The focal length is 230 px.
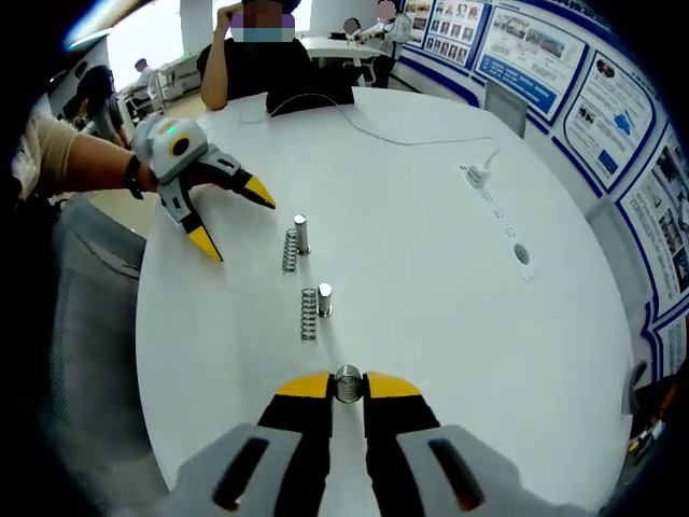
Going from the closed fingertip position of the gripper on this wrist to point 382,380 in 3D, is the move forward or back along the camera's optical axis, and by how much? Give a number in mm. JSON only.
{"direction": "back", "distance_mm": 32}

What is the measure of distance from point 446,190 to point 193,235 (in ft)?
1.261

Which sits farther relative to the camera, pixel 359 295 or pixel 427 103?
pixel 427 103

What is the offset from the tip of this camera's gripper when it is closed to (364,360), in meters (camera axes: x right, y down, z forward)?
(0.011, 0.033, 0.088)

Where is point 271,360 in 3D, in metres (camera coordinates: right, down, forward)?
(-0.076, 0.093, 0.203)

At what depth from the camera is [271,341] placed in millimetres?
212

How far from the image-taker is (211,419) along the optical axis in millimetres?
161

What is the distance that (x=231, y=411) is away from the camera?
170mm

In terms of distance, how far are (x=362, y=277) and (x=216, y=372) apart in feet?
0.631

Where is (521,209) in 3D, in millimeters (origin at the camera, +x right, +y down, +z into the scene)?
(370, -121, 373)

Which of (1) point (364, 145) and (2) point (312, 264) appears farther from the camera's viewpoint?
(1) point (364, 145)

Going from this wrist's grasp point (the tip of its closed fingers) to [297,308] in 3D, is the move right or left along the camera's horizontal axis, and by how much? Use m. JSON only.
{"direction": "left", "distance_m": 0.058}

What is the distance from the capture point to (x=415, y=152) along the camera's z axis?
40.1 centimetres

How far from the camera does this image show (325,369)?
0.672ft

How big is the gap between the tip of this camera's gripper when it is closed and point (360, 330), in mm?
103

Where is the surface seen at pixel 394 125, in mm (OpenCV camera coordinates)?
(107, -329, 452)

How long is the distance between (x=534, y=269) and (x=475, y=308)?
0.175 meters

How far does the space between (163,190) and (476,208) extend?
0.470 meters

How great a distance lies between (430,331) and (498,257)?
17.7 cm

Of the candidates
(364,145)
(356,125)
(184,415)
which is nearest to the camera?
(184,415)

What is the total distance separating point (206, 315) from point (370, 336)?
7.21 inches

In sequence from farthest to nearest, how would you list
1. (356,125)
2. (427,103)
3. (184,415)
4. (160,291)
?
(427,103)
(356,125)
(160,291)
(184,415)

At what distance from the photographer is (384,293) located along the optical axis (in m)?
0.251

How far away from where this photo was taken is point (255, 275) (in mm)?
244

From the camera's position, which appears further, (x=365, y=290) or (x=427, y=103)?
(x=427, y=103)

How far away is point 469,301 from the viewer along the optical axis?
0.257m

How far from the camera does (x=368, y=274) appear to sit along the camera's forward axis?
10.24 inches
